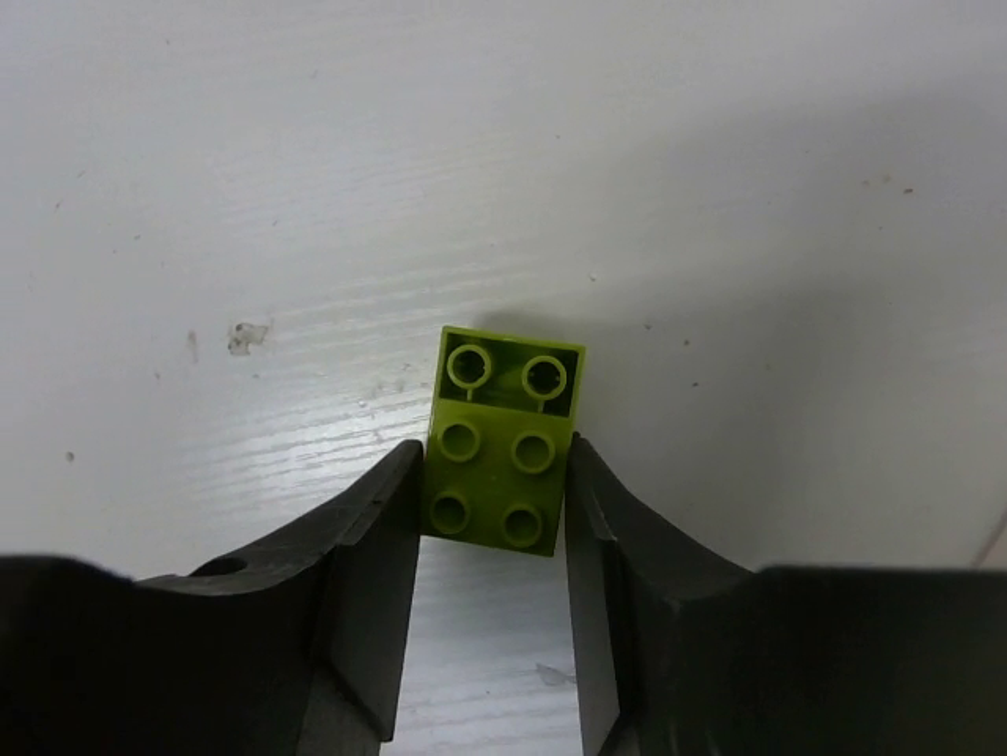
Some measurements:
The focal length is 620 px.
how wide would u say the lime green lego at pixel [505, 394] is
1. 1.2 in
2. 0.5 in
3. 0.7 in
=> 1
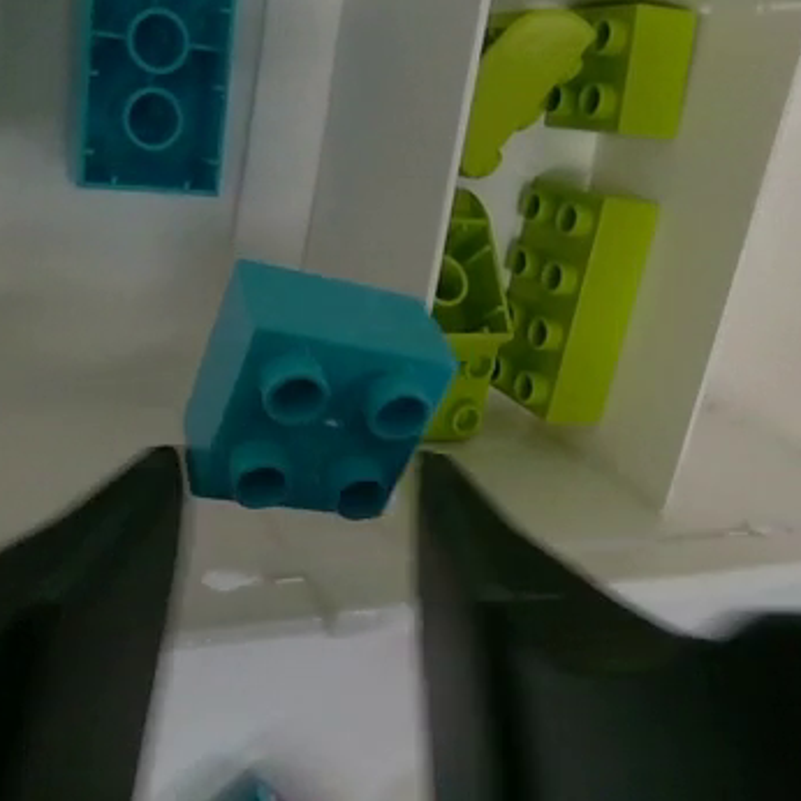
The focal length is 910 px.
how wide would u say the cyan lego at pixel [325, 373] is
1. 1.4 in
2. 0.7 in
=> 1
